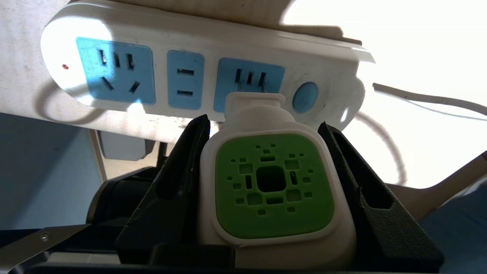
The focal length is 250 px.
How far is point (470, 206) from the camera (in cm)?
104.4
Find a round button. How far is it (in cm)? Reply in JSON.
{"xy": [305, 97], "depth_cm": 14.2}
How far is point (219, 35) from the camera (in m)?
0.126
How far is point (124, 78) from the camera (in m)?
0.134
